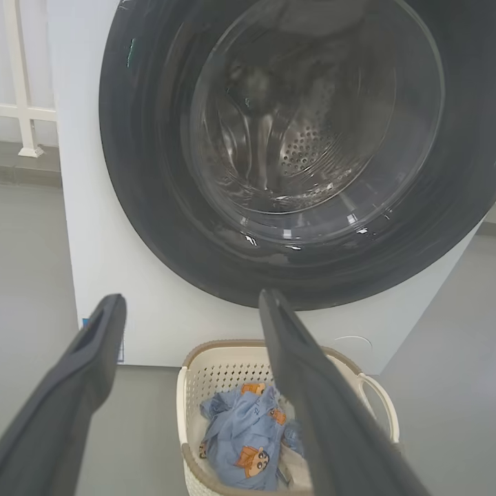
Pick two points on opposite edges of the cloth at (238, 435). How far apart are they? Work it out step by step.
Actual size ~ 11.3 cm
Edges: (205, 435), (281, 437)
Size in pixels = sqrt((281 - 205)**2 + (437 - 435)**2) = 76 px
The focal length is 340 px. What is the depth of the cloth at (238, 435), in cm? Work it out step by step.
Distance = focal length * actual size / size in pixels = 340 * 11.3 / 76 = 50.6 cm
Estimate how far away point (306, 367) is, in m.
0.078
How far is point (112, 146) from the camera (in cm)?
37.3
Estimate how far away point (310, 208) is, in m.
0.501
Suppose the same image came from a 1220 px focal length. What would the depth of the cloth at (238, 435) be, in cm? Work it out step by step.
Distance = focal length * actual size / size in pixels = 1220 * 11.3 / 76 = 181.4 cm
